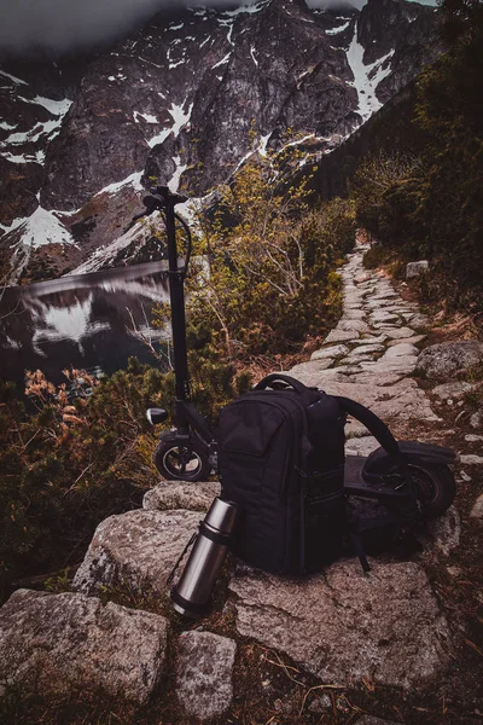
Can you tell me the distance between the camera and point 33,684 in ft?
5.13

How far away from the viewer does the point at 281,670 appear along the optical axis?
1690 mm

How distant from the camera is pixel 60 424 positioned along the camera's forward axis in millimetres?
5012

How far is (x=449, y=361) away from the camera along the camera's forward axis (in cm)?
457

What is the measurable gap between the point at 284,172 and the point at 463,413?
7963mm

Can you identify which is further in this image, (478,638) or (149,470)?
(149,470)

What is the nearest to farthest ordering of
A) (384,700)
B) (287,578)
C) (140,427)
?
1. (384,700)
2. (287,578)
3. (140,427)

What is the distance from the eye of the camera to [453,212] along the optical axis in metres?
4.60

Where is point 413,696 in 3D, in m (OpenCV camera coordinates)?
(0.72, 1.40, 1.53)

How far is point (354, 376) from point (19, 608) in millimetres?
4646

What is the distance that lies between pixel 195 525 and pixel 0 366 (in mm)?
29281

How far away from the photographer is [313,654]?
1694 mm

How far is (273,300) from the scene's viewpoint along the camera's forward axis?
9992 mm

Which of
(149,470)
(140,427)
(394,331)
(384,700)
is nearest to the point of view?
(384,700)

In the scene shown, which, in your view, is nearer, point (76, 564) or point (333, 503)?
point (333, 503)

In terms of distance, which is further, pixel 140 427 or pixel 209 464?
pixel 140 427

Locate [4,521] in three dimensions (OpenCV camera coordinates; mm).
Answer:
(-2118, 1417, 3254)

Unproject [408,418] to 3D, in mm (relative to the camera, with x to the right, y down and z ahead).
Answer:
(1787, 600, 3896)

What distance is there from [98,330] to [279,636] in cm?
3554

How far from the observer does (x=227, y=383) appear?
5699 mm

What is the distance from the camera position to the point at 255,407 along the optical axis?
2.01 metres

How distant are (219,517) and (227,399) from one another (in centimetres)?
351

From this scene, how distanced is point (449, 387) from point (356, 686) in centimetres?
343
